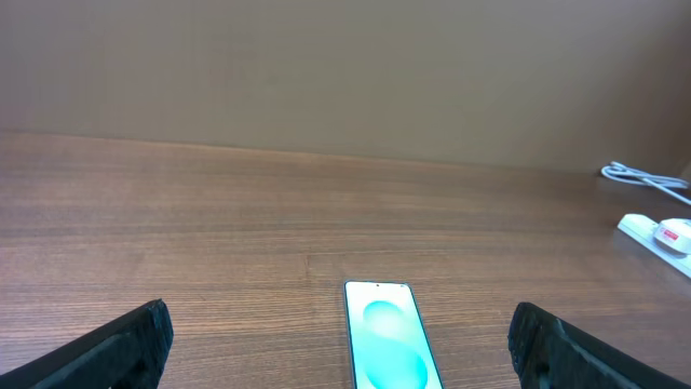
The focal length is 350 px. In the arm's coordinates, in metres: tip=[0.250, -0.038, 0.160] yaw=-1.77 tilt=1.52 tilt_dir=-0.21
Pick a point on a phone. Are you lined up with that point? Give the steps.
Phone: at (392, 360)
Spot straight below the gripper: below the image
Gap right in the image ≈ 0.069 m
Gap up in the image ≈ 0.120 m
Image right, in the arm's axes = (cos(yaw), sin(yaw)) = (cos(-1.77), sin(-1.77)) = (-0.198, -0.980)
Image up, in the arm's axes = (-sin(yaw), cos(yaw)) = (0.980, -0.198)
Move = gap right · image right + gap up · image up = 0.069 · (-0.198, -0.980) + 0.120 · (0.980, -0.198) = (0.104, -0.091) m
New position = tip + move = (0.250, -0.038) + (0.104, -0.091) = (0.354, -0.129) m
Length of the move = √(0.104² + (-0.091)²) = 0.138 m
Lined up (within 0.02 m)? 0.138 ≥ 0.02, so no
